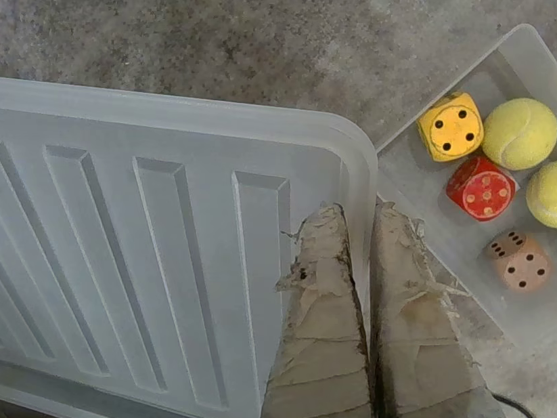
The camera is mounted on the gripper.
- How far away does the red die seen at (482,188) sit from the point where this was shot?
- 39.7 cm
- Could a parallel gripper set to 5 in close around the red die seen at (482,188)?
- Yes
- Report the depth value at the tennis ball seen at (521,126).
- 36.9 cm
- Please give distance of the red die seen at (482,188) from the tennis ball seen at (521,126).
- 6.1 cm
